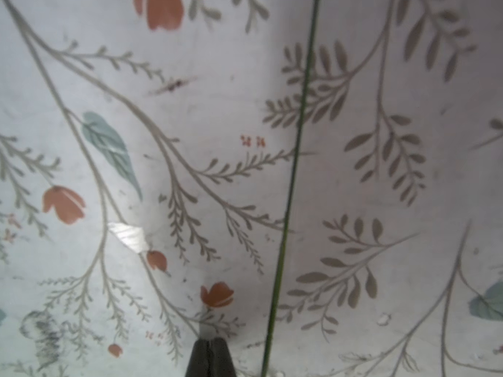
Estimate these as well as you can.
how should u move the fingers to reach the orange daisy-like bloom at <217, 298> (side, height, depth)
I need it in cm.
right by 0 centimeters, up by 2 centimeters, forward by 1 centimeter
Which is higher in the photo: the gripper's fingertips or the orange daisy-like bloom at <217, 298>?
the orange daisy-like bloom at <217, 298>
